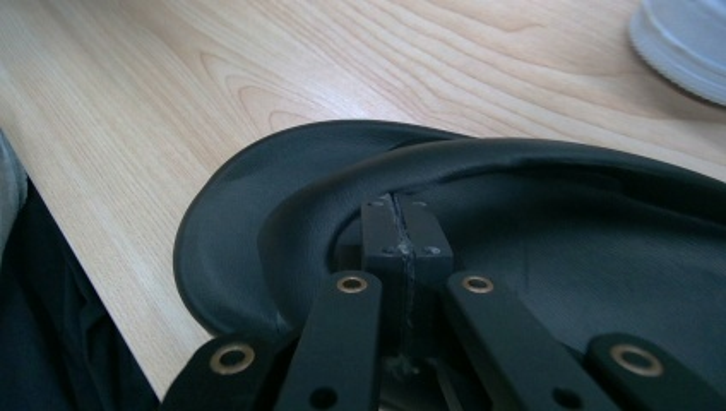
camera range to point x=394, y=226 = 8.8 cm
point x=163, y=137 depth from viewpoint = 21.7 cm
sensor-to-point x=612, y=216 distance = 12.7 cm
